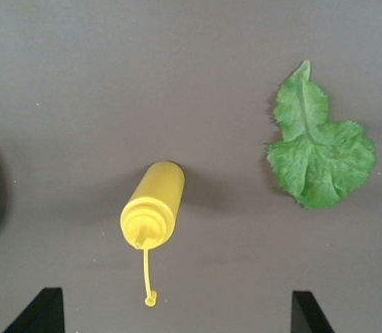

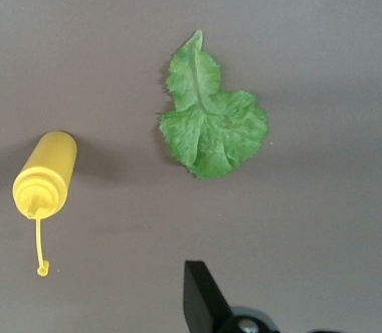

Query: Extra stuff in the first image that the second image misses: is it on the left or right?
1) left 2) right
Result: 1) left
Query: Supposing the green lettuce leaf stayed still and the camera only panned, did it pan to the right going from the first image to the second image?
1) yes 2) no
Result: 1) yes
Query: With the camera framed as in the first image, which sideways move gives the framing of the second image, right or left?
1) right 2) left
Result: 1) right
